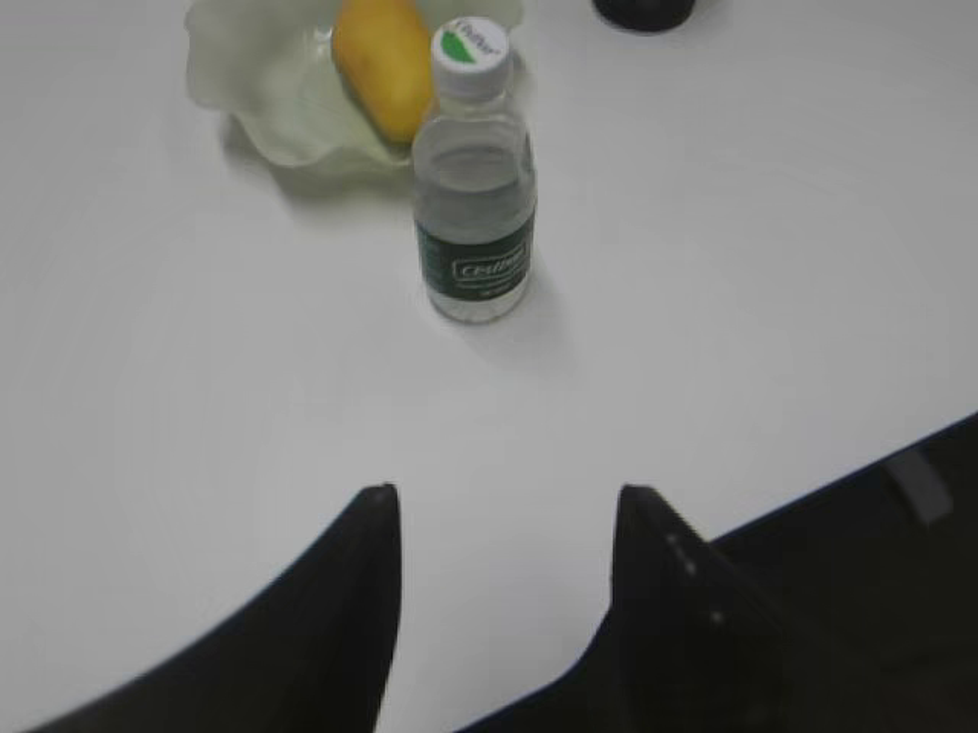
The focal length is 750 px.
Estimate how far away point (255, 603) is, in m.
0.083
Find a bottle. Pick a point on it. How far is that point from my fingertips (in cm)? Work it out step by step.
Where the fingertips would meet: at (506, 561), depth ~ 12.0 cm
Bottle: at (476, 191), depth ~ 33.6 cm
Forward = object depth - fingertip depth = 33.6 - 12.0 = 21.6 cm
Right of the fingertips ~ -0.9 cm
Down from the fingertips ~ -10.1 cm
Total distance = sqrt(forward**2 + right**2 + down**2) = sqrt(21.6**2 + (-0.9)**2 + (-10.1)**2) = 23.9 cm
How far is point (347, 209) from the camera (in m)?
0.467
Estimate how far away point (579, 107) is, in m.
0.514
